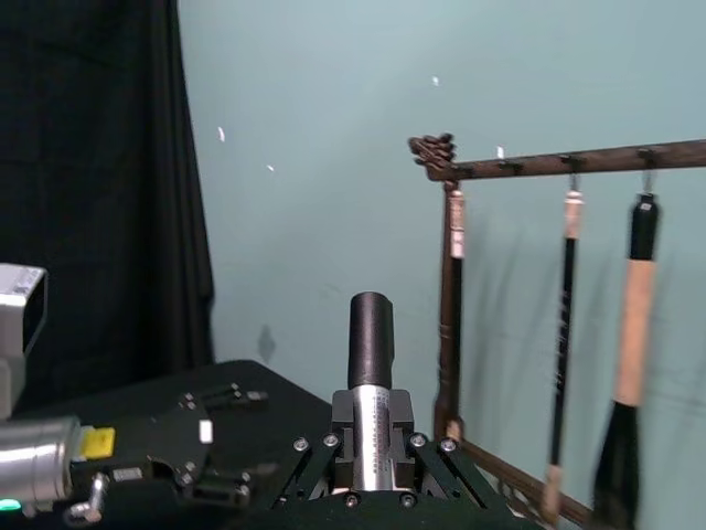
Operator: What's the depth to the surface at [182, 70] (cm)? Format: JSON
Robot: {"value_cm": 91.6}
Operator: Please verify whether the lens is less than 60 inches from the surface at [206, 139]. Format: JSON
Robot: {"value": true}
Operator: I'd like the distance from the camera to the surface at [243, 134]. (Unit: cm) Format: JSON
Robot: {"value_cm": 79.1}
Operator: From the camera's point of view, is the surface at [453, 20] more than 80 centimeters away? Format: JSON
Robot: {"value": false}
